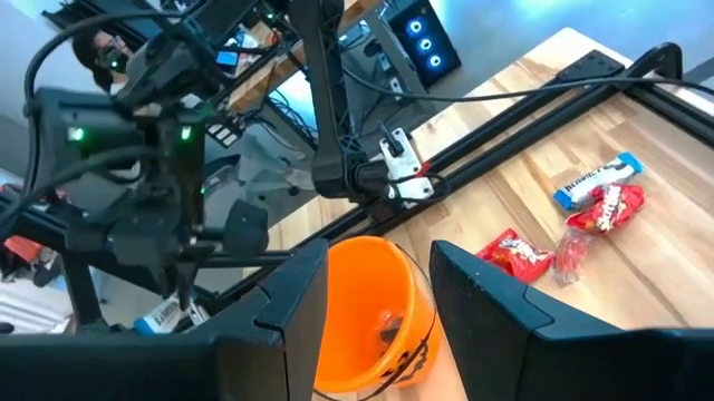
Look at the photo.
Query: What left-right shift would put the TCP in line with the red packet at pixel [509, 252]? No need to be exact.
Result: Right: 170mm.
Query: Please estimate the fingertips' distance from the orange bucket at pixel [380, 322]. No need to be exact.
Result: 403mm.
Query: Measured only along the gripper's pointing direction, how far away from the fingertips is the red packet at pixel [509, 252]? No need to be exact.
Result: 279mm.
